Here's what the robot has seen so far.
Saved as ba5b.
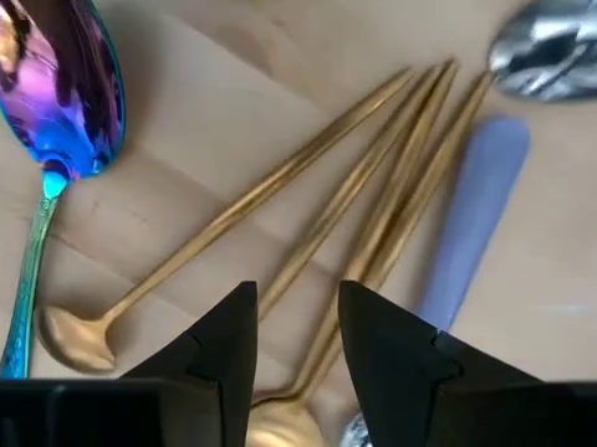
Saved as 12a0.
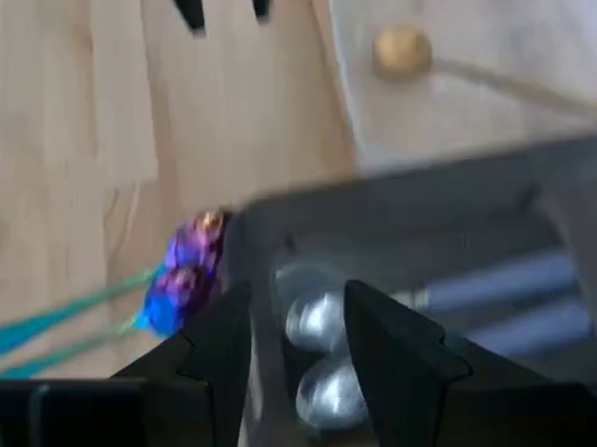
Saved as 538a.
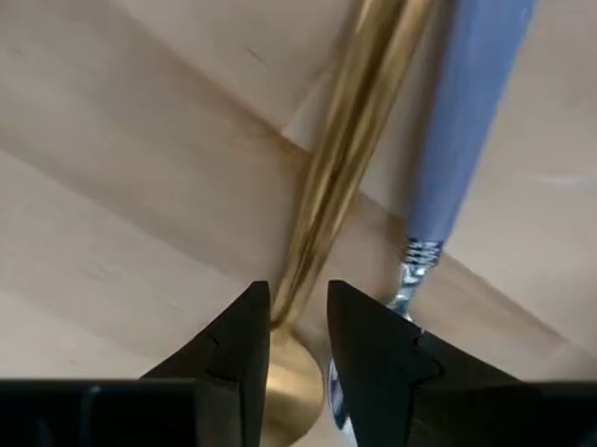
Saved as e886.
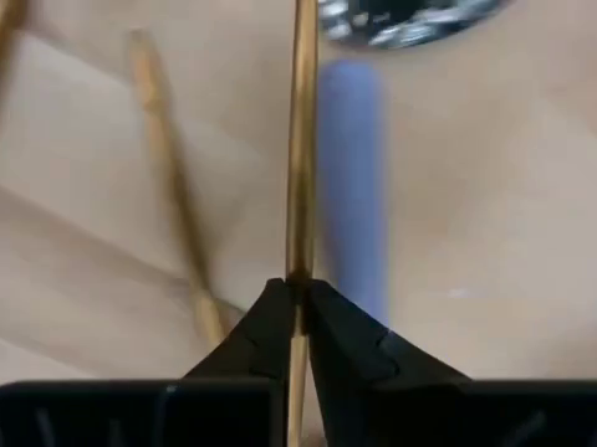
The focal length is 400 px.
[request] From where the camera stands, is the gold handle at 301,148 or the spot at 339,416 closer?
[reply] spot at 339,416
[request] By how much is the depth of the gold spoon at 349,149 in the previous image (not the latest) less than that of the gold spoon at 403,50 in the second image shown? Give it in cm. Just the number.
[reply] 19.0
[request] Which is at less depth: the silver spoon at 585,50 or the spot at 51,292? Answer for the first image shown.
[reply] silver spoon at 585,50
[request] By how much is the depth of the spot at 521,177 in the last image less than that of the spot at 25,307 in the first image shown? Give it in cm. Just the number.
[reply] 3.6
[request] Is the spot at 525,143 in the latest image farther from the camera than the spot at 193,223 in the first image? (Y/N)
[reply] N
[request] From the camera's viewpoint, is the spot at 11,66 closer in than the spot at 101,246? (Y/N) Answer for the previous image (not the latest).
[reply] Y
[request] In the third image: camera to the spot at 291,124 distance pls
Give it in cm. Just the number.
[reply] 9.9
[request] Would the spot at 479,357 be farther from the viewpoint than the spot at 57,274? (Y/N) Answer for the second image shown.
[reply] N
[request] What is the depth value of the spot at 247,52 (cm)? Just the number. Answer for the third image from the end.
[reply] 31.4
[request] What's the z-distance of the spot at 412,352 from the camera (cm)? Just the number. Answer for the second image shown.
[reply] 7.2
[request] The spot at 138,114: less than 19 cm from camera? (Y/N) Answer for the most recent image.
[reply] Y
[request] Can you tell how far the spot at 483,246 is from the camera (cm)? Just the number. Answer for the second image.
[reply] 25.5
